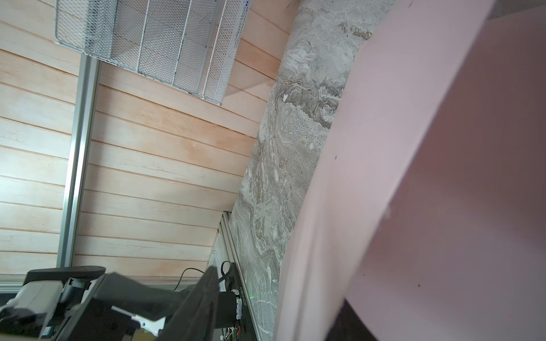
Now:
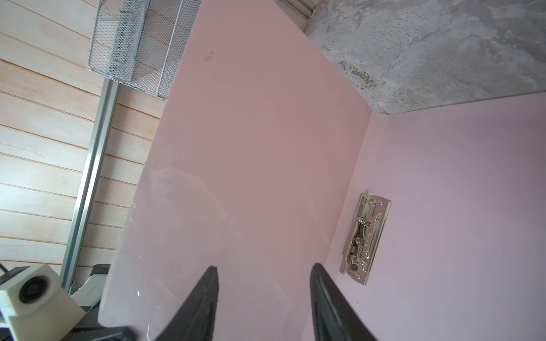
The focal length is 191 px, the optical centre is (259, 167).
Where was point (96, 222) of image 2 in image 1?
[88, 210]
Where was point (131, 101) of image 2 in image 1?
[114, 81]
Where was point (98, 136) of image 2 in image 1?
[81, 120]
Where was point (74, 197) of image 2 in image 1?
[62, 185]
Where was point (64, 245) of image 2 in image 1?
[58, 234]
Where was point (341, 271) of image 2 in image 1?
hidden
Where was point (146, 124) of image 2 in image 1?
[132, 106]
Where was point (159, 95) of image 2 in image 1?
[139, 71]
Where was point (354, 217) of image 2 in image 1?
hidden
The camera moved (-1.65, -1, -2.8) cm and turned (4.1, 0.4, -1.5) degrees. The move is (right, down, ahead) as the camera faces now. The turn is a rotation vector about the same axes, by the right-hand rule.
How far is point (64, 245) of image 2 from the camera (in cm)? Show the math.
In image 1: (58, 234)
Lens distortion: small
With the camera's turn undone = (58, 234) rotated by (-4.1, -0.4, 1.5) degrees = (48, 245)
Shift in x = 48 − 64 = -16 px
Pixels from centre = 48 − 259 = -211 px
Depth = (focal length × move right − pixels from centre × move ahead) / shift = (191 × (-1.65) − (-211) × (-2.8)) / (-16) = (-315.15 − 590.8) / (-16) = -905.95 / (-16) = 56.6 cm
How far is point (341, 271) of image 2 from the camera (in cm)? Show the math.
In image 1: hidden, so can't triangulate
Depth ≈ 25.2 cm
